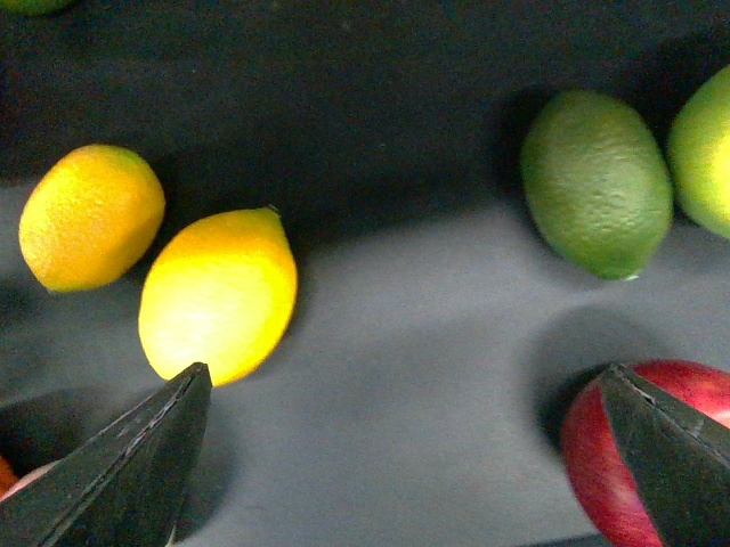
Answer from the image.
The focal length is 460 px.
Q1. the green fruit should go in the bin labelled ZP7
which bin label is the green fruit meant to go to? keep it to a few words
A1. bin ZP7

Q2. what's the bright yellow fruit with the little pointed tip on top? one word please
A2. lemon

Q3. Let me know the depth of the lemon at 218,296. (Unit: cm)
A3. About 18.5 centimeters.

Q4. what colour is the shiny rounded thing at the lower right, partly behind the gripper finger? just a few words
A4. dark red

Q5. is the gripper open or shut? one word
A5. open

